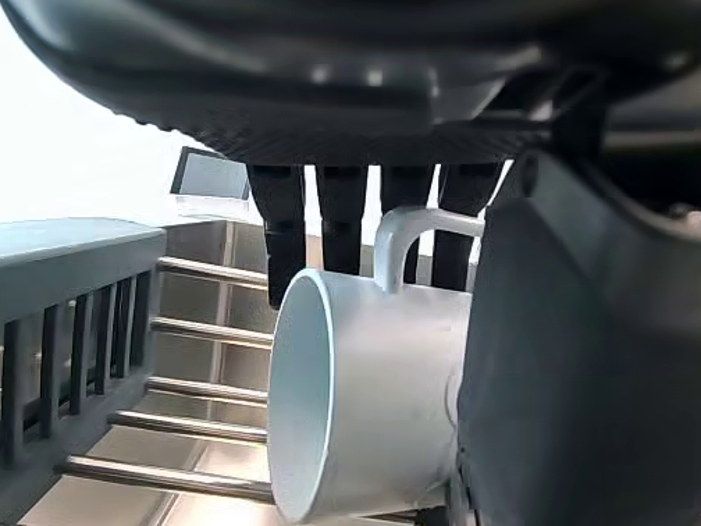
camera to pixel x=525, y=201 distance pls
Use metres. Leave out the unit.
0.054
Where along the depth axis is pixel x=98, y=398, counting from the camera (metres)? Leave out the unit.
0.166
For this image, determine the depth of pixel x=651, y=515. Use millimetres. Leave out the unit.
54
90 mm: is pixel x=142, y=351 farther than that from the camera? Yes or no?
Yes
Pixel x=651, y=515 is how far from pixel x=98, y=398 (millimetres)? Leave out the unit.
180
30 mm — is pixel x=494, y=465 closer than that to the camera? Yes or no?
No
